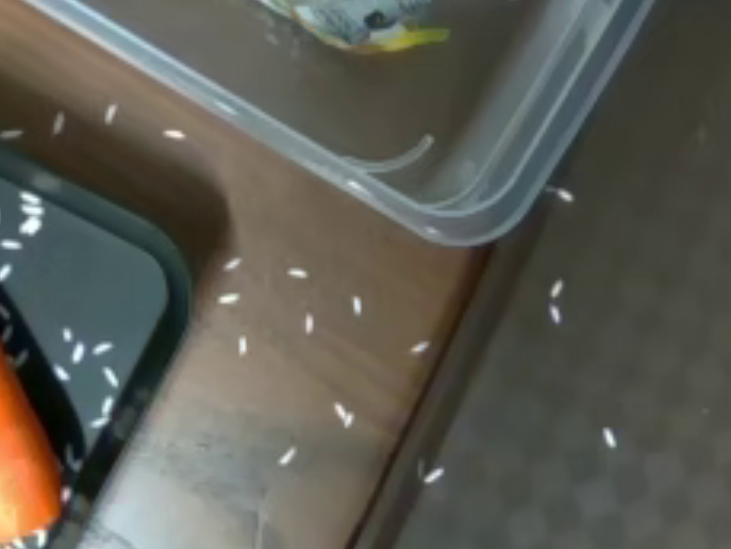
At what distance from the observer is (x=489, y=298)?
344 millimetres

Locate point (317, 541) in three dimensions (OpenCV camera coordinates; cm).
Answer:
(-1.6, 8.6, 34.3)

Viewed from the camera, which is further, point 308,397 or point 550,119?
point 308,397

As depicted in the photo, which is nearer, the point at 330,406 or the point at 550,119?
the point at 550,119

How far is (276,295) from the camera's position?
1.111ft

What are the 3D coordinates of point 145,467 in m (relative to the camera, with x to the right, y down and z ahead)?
(-0.070, 0.061, 0.336)

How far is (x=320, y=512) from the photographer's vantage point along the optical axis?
0.343 m

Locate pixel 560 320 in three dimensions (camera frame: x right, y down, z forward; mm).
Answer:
(65, 15, 347)

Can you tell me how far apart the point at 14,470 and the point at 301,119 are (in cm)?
13.8

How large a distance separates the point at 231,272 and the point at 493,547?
4.90 inches

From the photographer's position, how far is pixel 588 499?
35.0 cm

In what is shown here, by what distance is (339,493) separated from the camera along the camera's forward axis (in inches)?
13.51

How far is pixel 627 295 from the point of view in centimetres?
35.0

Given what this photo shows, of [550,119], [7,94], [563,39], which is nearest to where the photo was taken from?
[550,119]

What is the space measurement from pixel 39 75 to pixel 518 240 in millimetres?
165

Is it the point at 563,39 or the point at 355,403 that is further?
the point at 355,403

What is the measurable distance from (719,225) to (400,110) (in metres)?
0.117

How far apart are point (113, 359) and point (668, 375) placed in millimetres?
184

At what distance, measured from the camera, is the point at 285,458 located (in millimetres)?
341

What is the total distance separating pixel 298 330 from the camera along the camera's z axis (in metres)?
0.340

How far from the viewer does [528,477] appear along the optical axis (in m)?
0.347

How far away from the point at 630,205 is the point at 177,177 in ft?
0.497

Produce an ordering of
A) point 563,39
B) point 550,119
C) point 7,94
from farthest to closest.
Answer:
point 7,94
point 563,39
point 550,119
